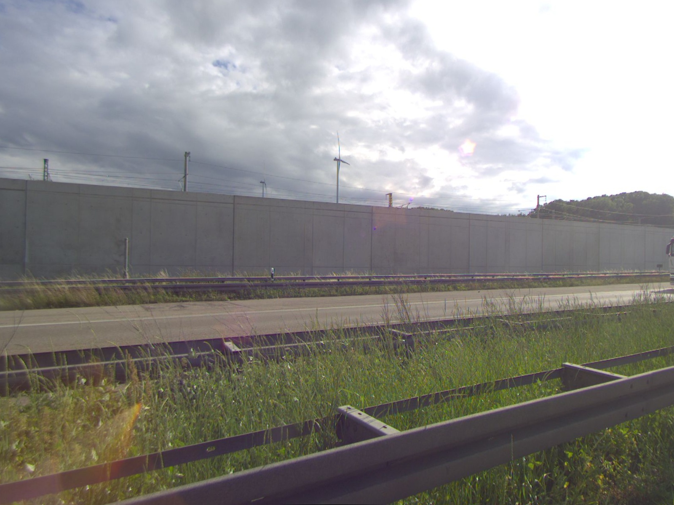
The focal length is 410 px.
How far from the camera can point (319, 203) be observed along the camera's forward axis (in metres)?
27.6

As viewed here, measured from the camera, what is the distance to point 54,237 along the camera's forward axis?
65.9 ft

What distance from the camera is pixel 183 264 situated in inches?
912

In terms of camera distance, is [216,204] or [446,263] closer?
[216,204]

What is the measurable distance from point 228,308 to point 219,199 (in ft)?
40.8

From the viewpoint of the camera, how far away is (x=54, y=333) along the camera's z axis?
8.38 metres

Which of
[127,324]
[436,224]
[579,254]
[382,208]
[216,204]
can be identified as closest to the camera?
[127,324]

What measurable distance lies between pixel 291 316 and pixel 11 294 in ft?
35.5

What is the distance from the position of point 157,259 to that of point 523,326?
21.2 metres

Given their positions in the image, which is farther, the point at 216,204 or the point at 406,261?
the point at 406,261

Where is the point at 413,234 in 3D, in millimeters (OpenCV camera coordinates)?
(5800, -1360, 31782)

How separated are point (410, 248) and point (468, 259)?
6.50 meters

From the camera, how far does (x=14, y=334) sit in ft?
27.0

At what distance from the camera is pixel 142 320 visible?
10.3 m

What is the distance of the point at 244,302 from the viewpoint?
15.1m

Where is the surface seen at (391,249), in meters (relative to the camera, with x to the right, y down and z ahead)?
(4.03, -0.23, 30.75)

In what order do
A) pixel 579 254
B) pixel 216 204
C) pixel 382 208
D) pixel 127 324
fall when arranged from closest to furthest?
pixel 127 324 → pixel 216 204 → pixel 382 208 → pixel 579 254

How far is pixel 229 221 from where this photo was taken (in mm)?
24505

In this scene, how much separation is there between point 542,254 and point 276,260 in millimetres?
27613

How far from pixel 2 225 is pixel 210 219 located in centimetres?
951

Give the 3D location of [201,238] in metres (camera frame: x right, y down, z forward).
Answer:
(-7.73, -0.76, 23.66)

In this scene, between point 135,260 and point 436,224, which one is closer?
point 135,260

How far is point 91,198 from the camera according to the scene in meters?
20.9
